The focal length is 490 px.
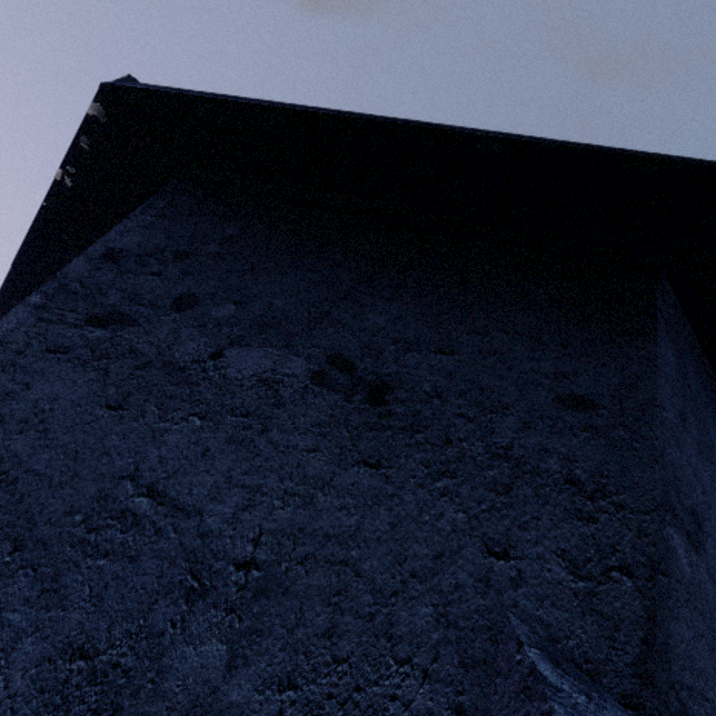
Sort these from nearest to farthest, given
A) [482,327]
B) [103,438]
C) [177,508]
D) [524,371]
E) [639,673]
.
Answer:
1. [639,673]
2. [177,508]
3. [103,438]
4. [524,371]
5. [482,327]

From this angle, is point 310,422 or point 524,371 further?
point 524,371

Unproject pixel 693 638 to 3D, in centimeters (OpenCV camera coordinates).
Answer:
(124, 103, 189)

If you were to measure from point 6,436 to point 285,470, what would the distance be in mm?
1298

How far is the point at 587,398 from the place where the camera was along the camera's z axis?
2260mm

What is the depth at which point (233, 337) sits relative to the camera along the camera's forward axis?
2.56 meters

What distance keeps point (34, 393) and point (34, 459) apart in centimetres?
40

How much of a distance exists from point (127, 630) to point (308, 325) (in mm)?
1530

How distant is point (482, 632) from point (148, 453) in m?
1.48

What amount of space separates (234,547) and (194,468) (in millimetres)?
396

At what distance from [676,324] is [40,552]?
3.30 meters

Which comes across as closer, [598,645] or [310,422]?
[598,645]

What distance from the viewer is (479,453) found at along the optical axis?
2.09m

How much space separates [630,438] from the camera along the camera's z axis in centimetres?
212

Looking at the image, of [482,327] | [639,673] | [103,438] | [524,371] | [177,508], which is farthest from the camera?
[482,327]

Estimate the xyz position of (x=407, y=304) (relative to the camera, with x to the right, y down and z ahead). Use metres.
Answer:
(0.27, -0.30, 2.70)

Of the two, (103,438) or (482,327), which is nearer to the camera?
(103,438)

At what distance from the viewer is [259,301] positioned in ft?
9.01

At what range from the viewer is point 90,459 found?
2107 millimetres

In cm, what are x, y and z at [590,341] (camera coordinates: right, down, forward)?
(116, -9, 248)

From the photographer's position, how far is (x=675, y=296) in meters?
2.98

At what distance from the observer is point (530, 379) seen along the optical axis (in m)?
2.34

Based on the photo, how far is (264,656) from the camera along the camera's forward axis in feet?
5.31
